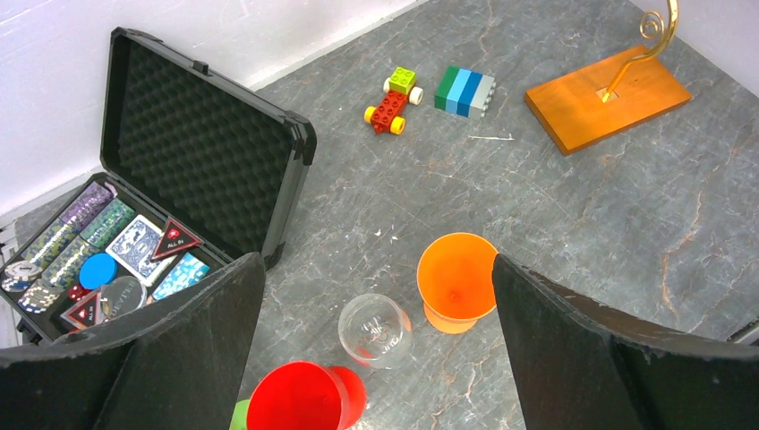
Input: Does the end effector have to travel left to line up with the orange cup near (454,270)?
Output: No.
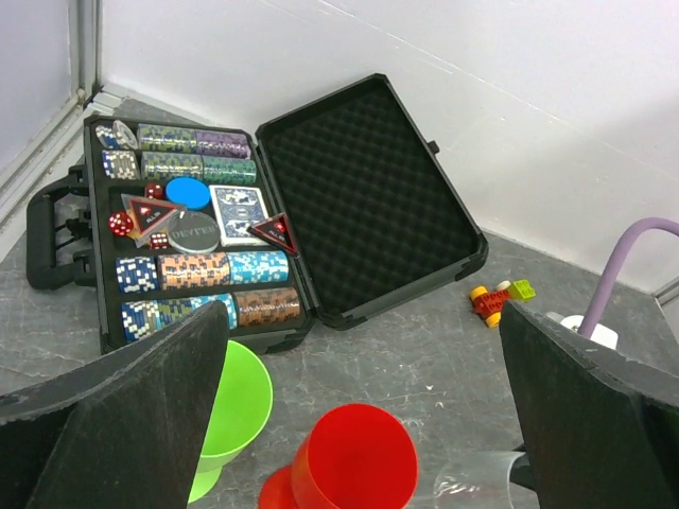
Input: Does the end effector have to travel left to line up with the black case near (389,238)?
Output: No.
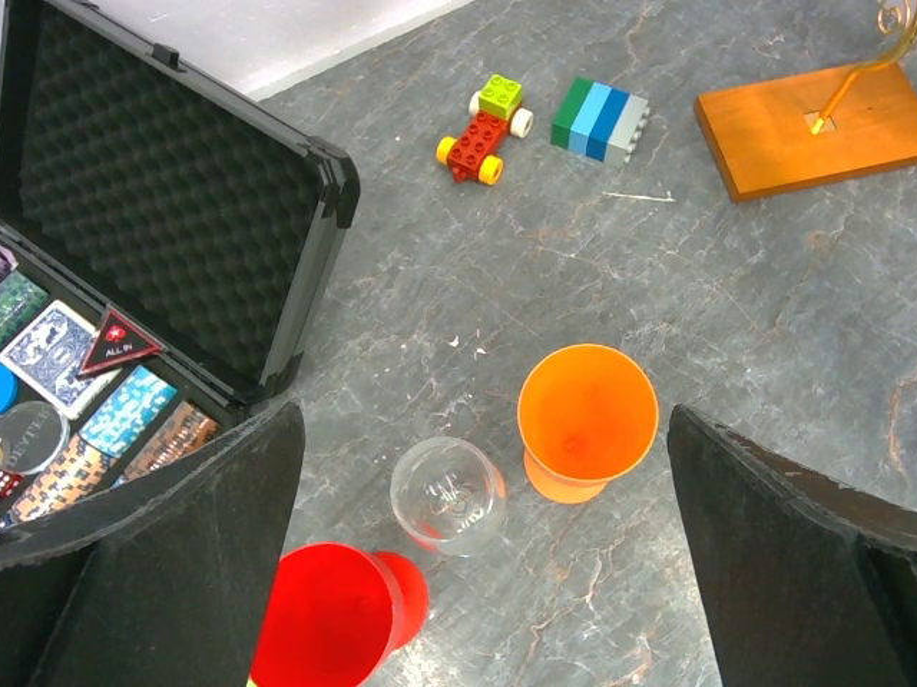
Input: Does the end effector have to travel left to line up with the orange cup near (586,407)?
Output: No.
